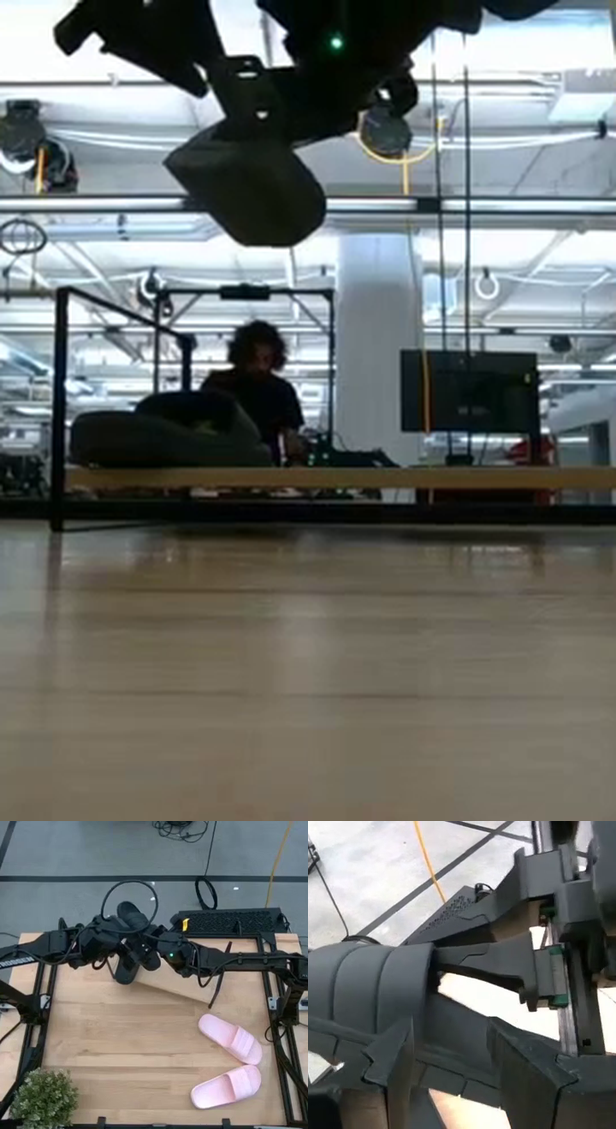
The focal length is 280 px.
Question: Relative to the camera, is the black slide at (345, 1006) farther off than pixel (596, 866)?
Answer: Yes

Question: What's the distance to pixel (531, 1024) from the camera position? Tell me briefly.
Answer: It's 17.1 in away.

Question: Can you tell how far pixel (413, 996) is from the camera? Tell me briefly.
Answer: 5.1 in from the camera.

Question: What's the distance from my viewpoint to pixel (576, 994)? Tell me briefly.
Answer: Depth: 5.2 in.

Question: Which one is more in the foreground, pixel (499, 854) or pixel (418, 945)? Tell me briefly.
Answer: Pixel (418, 945) is the nearer one.

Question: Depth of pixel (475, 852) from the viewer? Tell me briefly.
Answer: Looks like 93.9 in.

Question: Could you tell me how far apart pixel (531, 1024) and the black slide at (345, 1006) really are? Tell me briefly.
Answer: 13.8 in or so.

